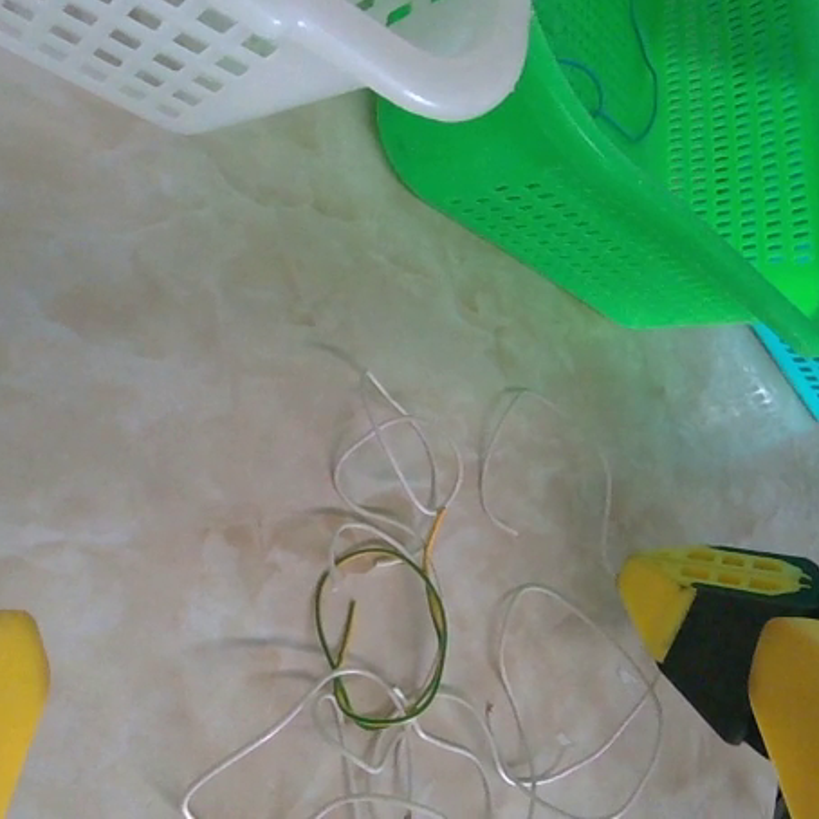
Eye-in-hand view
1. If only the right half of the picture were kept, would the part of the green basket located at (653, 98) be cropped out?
no
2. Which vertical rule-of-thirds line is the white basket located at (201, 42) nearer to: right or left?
left
